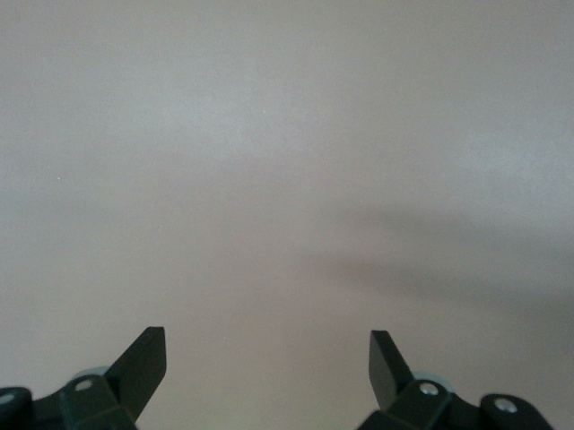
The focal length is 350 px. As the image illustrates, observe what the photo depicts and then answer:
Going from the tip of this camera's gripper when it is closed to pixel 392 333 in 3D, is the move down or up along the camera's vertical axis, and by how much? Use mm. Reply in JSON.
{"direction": "down", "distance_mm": 138}

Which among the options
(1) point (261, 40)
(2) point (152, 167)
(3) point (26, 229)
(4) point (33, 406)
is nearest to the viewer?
(4) point (33, 406)

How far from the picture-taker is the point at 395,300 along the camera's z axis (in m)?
0.594

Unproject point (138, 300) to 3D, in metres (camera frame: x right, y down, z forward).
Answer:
(-0.278, 0.150, 0.636)

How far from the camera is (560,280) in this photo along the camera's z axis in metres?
0.565

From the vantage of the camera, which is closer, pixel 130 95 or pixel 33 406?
pixel 33 406

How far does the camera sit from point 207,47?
55.7 cm

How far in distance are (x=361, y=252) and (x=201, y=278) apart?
285 millimetres

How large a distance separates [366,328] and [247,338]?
21.4 centimetres

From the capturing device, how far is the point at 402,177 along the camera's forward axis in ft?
1.844

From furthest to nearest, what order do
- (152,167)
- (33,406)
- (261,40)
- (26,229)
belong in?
(26,229)
(152,167)
(261,40)
(33,406)

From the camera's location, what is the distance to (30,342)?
668 mm

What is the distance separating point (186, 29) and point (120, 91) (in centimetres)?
15.1

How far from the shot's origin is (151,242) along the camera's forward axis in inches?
24.26

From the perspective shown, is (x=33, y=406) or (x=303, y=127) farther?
(x=303, y=127)

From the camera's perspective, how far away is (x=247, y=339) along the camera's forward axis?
628 millimetres

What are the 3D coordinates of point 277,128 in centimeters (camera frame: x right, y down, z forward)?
(-2.0, -14.8, 56.7)

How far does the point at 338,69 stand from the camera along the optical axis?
0.545 meters

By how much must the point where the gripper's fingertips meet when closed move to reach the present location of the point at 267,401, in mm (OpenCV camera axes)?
(-31, 279, 480)

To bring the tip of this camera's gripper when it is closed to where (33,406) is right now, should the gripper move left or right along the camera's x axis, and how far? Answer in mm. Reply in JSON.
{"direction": "left", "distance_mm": 64}

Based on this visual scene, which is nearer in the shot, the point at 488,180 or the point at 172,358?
the point at 488,180

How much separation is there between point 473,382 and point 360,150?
0.453 meters

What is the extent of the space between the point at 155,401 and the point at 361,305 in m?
0.440

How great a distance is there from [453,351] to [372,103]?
0.444 metres

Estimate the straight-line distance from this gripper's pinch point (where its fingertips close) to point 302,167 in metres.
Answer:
0.436

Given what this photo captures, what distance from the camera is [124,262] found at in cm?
62.7

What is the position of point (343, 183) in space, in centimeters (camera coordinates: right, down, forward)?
(8.7, -5.9, 57.1)
